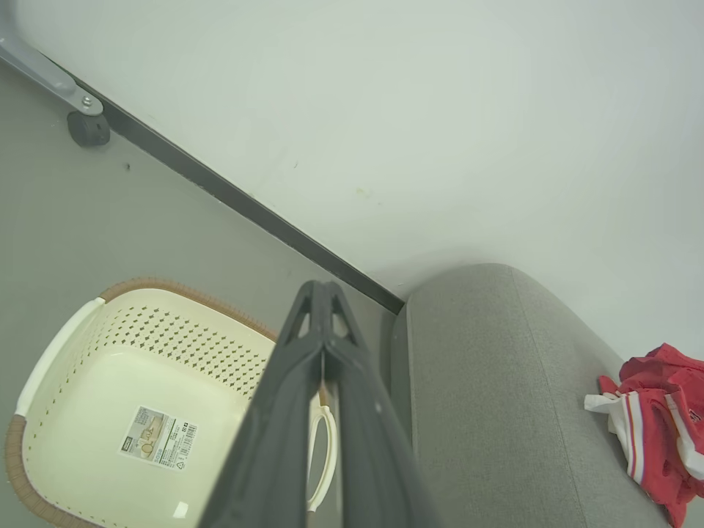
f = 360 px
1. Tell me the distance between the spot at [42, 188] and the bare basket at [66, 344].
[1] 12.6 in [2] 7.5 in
1
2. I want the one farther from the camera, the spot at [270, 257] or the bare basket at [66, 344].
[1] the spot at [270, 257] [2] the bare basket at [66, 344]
1
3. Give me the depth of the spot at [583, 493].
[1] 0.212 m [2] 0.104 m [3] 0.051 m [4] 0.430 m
4
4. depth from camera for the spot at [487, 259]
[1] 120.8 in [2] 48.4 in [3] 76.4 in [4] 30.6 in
4
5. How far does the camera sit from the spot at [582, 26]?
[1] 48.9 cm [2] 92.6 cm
1
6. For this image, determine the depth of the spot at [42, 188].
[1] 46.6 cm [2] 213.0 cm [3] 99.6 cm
1
